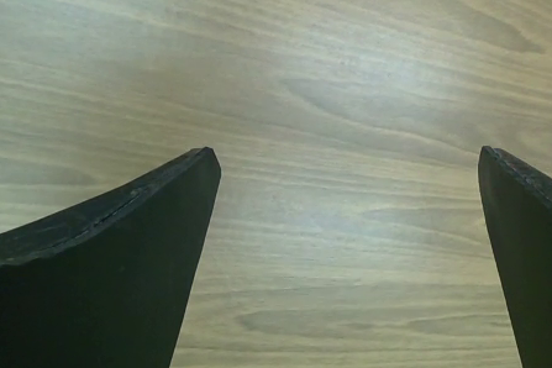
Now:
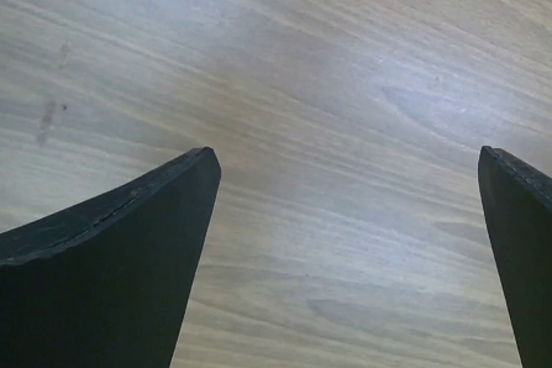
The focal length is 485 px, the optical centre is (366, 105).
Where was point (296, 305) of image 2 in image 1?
[225, 324]
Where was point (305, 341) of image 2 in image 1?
[240, 359]
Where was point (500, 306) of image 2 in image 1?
[443, 284]
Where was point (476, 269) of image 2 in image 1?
[411, 252]
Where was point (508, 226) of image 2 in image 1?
on the gripper
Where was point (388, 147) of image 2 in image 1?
[299, 143]
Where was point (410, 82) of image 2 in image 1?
[314, 70]
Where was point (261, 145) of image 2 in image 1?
[155, 162]
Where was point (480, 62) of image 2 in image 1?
[387, 39]
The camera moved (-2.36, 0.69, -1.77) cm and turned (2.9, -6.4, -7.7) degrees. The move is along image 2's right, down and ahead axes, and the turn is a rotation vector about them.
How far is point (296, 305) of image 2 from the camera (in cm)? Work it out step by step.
Match in image 1: (225, 324)
Lens distortion: small
With the camera's turn undone = (225, 324) rotated by (-2.9, 6.4, 7.7) degrees = (250, 330)
Disparity in x = 250 - 296 = -46 px
Pixels from centre = 250 - 366 = -116 px
Depth = (focal length × move right - pixels from centre × move ahead) / disparity = (485 × (-2.36) - (-116) × (-1.77)) / (-46) = (-1144.6 - 205.32) / (-46) = -1349.92 / (-46) = 29.3 cm
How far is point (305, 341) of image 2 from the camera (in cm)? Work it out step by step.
Match in image 1: (240, 359)
Lens distortion: small
With the camera's turn undone = (240, 359) rotated by (-2.9, 6.4, 7.7) degrees = (259, 368)
Disparity in x = 259 - 305 = -46 px
Pixels from centre = 259 - 366 = -107 px
Depth = (focal length × move right - pixels from centre × move ahead) / disparity = (485 × (-2.36) - (-107) × (-1.77)) / (-46) = (-1144.6 - 189.39) / (-46) = -1333.99 / (-46) = 29.0 cm
